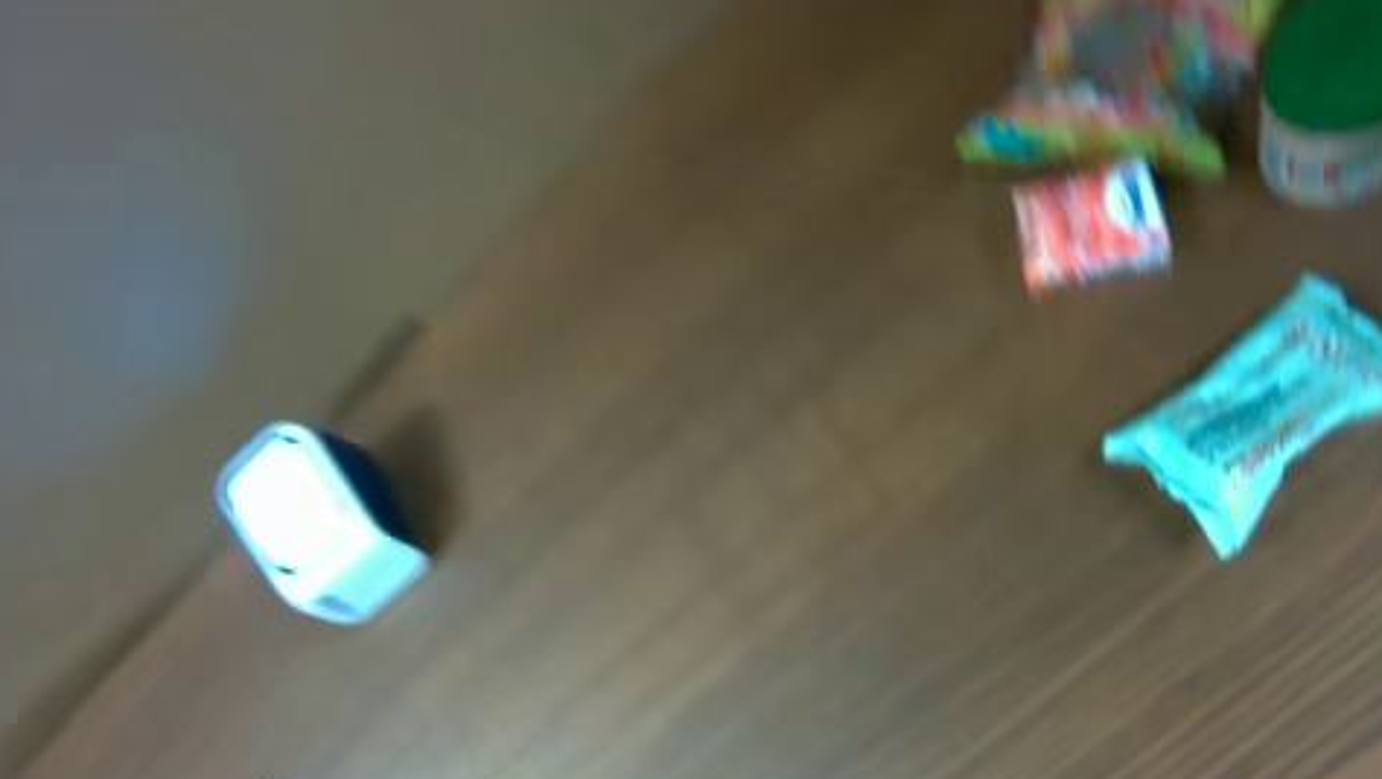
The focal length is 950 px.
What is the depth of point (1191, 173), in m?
0.510
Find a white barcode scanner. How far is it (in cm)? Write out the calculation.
Pixel: (307, 497)
Edge pixels: (260, 435), (384, 608)
Size in the image = √((384 - 260)² + (608 - 435)²) = 213 px
Actual size ≈ 14.6 cm
Distance from the camera = focal length × actual size / size in the image = 950 × 14.6 / 213 = 65.1 cm
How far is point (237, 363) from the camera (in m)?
0.676
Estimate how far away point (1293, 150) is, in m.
0.446
